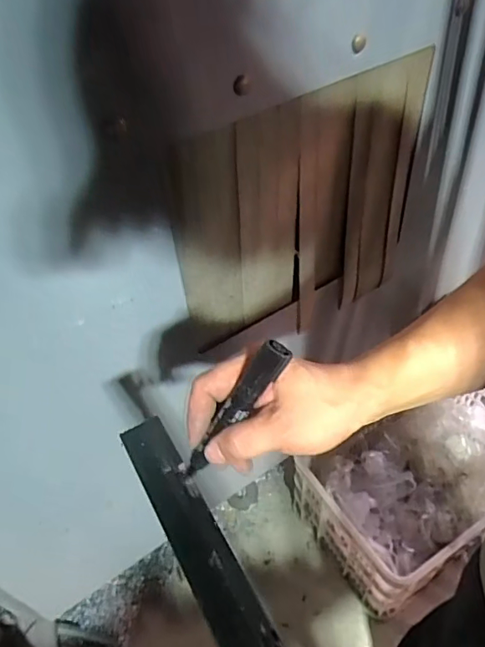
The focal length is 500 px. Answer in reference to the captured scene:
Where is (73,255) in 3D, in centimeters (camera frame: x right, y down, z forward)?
(-17.9, -7.2, 53.3)

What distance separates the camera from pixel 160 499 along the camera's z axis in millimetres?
384

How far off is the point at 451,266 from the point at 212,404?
90.4 centimetres

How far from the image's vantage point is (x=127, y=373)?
0.69m

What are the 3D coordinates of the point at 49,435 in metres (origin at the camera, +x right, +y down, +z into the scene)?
(-0.269, 0.157, 0.701)

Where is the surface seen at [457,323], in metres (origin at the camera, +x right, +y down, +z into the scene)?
(0.156, 0.000, 0.363)

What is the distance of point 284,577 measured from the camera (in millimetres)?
1227

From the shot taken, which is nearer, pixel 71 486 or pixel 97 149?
pixel 97 149

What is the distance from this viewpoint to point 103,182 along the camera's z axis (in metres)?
0.49

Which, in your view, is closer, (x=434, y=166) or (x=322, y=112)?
(x=322, y=112)

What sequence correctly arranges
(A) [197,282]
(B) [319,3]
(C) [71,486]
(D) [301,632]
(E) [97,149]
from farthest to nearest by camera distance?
(D) [301,632]
(C) [71,486]
(A) [197,282]
(B) [319,3]
(E) [97,149]

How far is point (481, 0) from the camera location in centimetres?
65.7

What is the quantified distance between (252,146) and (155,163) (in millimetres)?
137

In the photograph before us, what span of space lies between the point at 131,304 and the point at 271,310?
0.26 m

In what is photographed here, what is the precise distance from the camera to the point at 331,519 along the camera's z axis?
1.18 meters

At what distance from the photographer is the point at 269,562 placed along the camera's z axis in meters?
1.30

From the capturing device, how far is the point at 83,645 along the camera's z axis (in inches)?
46.18

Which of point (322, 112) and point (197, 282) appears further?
point (197, 282)

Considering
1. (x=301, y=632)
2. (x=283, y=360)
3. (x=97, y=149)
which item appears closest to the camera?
(x=283, y=360)

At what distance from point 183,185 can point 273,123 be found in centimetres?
13.2

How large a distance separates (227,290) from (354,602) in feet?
2.94

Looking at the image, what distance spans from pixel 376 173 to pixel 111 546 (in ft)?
2.63

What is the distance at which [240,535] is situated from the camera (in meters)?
1.32
